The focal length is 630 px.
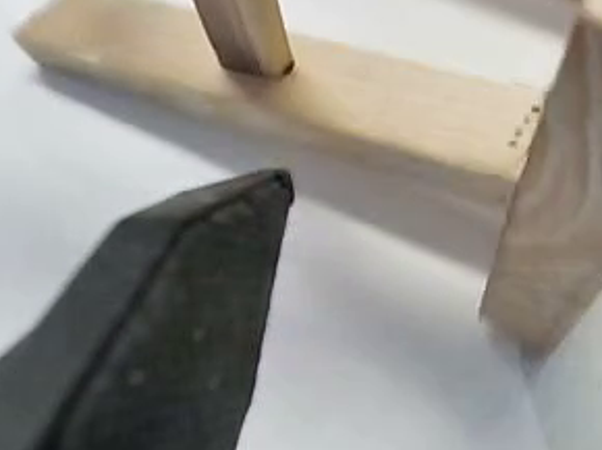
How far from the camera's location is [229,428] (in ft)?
0.278

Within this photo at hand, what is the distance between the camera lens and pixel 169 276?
0.229 ft

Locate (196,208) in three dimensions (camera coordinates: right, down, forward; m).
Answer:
(-0.012, -0.002, 0.078)

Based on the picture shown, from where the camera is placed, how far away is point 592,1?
0.068 meters

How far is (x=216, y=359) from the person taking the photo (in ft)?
0.261

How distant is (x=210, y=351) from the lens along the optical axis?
0.257ft

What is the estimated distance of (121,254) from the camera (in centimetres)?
7.2

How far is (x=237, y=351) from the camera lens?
0.283ft

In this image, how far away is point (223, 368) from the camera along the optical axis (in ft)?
0.268

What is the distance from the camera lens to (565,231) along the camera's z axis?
11.2 cm
